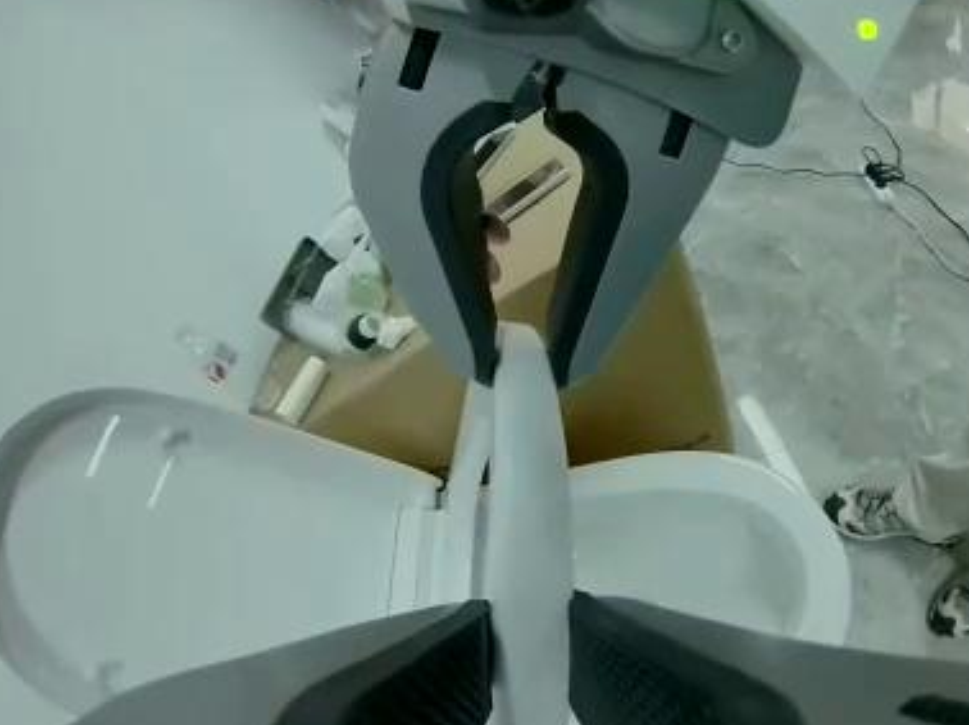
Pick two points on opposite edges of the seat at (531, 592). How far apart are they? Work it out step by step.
Physical size: about 2.6 cm
Edge pixels: (483, 589), (570, 595)
Size in the image = sqrt((570 - 483)^2 + (595 - 589)^2) = 87 px
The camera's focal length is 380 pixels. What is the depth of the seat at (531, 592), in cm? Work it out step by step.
Depth = focal length * physical size / size in the image = 380 * 2.6 / 87 = 11.4 cm
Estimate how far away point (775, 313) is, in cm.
85.4
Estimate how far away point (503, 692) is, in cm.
9.6
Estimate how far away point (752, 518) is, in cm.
39.6
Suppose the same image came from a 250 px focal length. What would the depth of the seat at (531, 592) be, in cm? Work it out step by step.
Depth = focal length * physical size / size in the image = 250 * 2.6 / 87 = 7.5 cm
